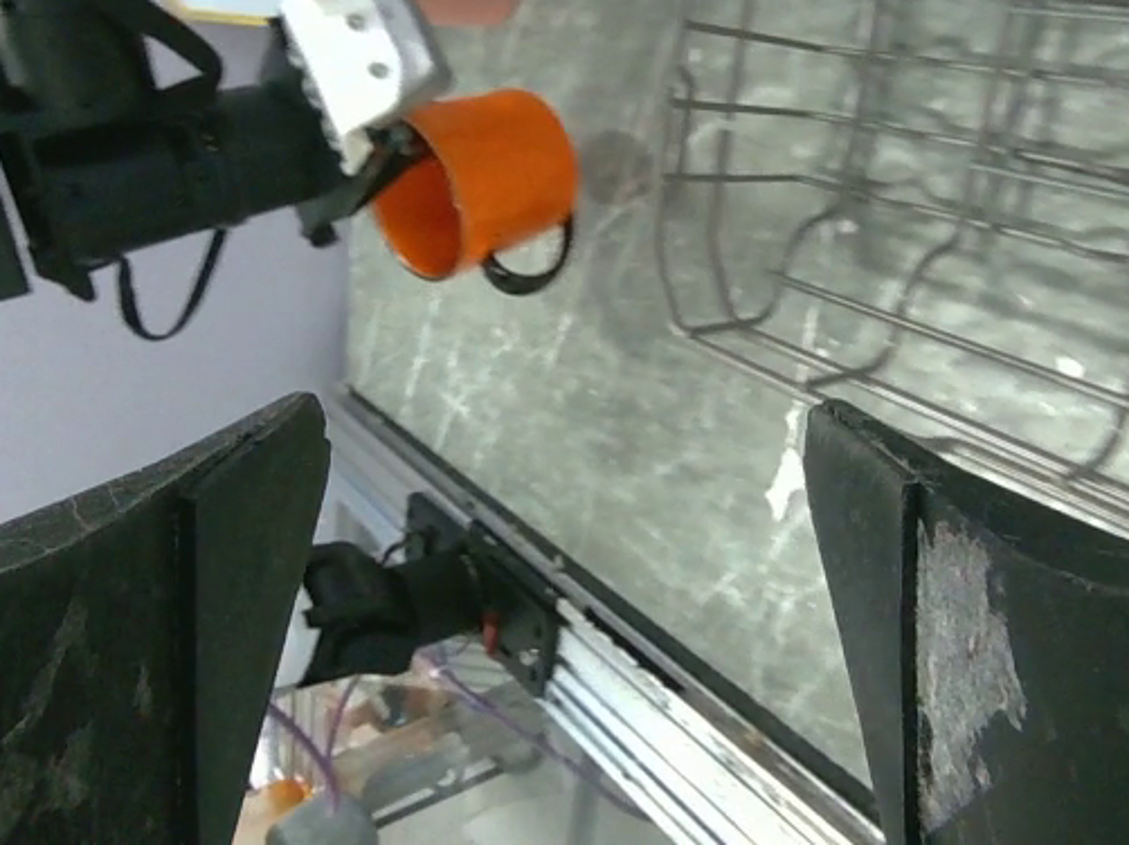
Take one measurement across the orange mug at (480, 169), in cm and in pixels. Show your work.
Actual span ~ 9.3 cm
Endpoints: (463, 269), (495, 92)
Span in pixels = sqrt((495 - 463)**2 + (269 - 92)**2) = 180 px
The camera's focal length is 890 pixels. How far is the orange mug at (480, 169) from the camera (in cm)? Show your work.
Distance from the camera = focal length * actual span / span in pixels = 890 * 9.3 / 180 = 46.0 cm
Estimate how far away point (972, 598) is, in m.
0.085
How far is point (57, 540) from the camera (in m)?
0.080
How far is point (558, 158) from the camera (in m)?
0.461
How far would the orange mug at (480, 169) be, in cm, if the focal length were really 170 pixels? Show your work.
Distance from the camera = focal length * actual span / span in pixels = 170 * 9.3 / 180 = 8.8 cm
